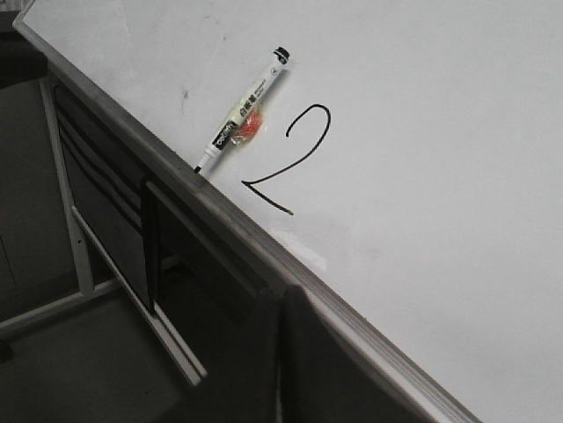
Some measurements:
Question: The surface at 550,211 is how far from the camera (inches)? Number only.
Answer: 10.0

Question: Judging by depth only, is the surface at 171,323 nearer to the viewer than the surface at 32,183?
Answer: Yes

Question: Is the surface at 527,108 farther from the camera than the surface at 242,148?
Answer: No

